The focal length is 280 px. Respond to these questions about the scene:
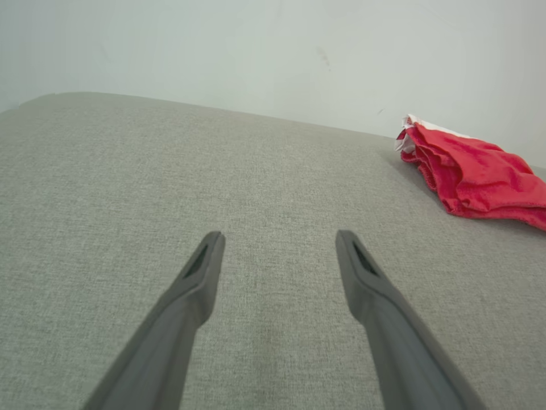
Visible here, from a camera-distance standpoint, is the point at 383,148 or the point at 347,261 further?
the point at 383,148

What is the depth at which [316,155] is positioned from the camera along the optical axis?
0.326 m

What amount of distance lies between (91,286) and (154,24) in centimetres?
52.2

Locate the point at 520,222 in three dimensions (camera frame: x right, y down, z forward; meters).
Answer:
(0.262, 0.019, 0.288)

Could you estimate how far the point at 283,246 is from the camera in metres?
0.206

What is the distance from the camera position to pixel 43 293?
0.154 meters

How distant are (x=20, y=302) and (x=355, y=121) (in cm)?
63.3

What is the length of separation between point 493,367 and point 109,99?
1.645 ft

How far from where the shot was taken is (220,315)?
0.163m

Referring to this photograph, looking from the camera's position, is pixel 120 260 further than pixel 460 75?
No

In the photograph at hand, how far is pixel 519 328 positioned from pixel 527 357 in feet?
0.071

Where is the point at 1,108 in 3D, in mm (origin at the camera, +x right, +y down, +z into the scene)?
(-595, -211, 577)

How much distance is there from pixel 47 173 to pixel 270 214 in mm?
190

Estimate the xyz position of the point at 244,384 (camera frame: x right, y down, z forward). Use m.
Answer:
(-0.014, 0.090, 0.141)

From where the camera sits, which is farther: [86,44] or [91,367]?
[86,44]

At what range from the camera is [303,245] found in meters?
0.210

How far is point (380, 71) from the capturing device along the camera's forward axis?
0.568 m

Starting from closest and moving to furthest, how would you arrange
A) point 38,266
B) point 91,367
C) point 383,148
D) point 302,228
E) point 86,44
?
point 91,367 → point 38,266 → point 302,228 → point 383,148 → point 86,44

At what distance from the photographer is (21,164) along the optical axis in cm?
23.6

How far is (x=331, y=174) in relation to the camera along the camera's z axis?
0.292 meters

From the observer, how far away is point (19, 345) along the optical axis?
0.134 meters

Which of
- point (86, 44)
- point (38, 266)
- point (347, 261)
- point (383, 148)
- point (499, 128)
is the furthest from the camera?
point (499, 128)

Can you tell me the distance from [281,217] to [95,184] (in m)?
0.154
